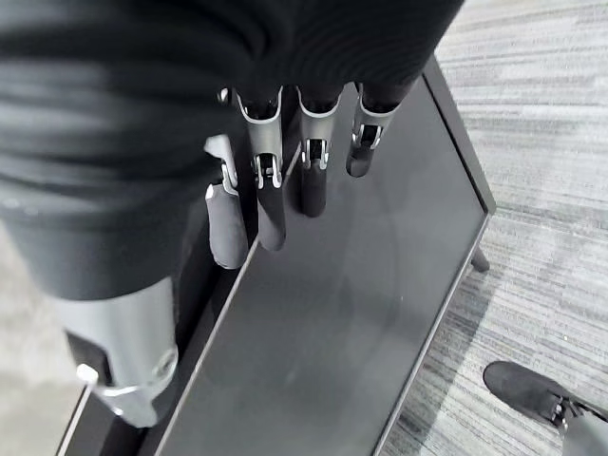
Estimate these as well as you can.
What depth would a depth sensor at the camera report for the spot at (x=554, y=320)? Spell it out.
nineteen inches
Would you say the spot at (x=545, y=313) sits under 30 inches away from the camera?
yes
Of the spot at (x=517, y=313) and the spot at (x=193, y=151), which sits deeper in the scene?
the spot at (x=517, y=313)
